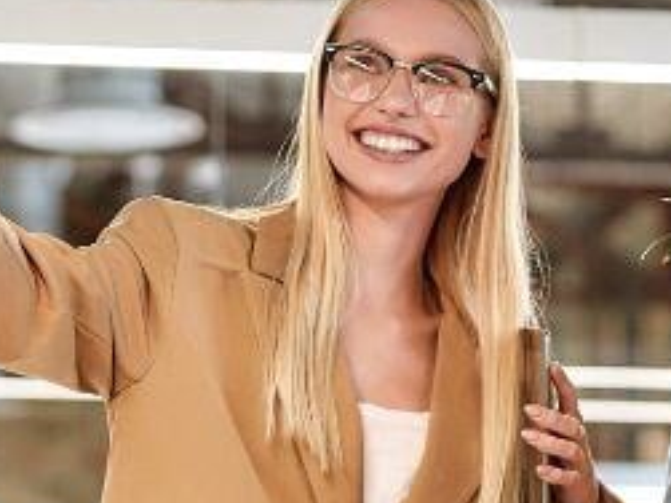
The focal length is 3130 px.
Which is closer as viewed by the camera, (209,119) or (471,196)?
(471,196)

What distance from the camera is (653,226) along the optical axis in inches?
327

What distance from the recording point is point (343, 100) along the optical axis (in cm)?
249

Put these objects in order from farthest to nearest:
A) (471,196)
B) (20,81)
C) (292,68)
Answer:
(20,81) → (292,68) → (471,196)

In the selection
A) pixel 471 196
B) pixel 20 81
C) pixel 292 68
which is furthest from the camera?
pixel 20 81

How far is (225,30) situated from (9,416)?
6.76ft

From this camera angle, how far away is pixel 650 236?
8.23 meters

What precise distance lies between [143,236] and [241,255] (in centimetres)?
8

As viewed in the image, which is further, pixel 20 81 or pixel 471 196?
pixel 20 81

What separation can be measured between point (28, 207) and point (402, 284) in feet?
18.7

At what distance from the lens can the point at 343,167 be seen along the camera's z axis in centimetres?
247

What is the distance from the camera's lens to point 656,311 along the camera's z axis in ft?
27.5

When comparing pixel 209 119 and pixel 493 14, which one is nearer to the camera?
pixel 493 14

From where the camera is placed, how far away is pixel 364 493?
92.3 inches

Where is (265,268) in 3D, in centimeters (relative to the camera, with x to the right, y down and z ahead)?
(-5, 1, 243)

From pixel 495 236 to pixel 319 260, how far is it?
166 mm

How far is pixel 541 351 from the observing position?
244cm

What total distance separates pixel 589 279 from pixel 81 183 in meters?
1.37

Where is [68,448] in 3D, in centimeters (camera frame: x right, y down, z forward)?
(-69, 51, 811)

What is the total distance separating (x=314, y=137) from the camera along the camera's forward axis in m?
2.50

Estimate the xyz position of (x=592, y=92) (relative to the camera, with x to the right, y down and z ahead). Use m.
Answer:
(0.68, -0.42, 8.29)

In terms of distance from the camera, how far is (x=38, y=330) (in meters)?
2.25

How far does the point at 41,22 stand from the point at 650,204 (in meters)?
2.49
